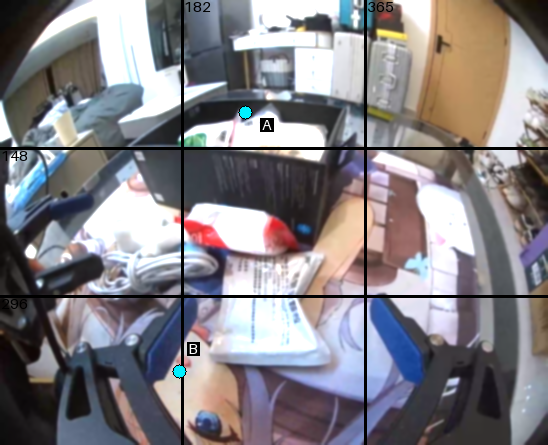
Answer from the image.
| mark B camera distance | 10.3 cm |
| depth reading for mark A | 20.2 cm |
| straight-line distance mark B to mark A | 24.8 cm |
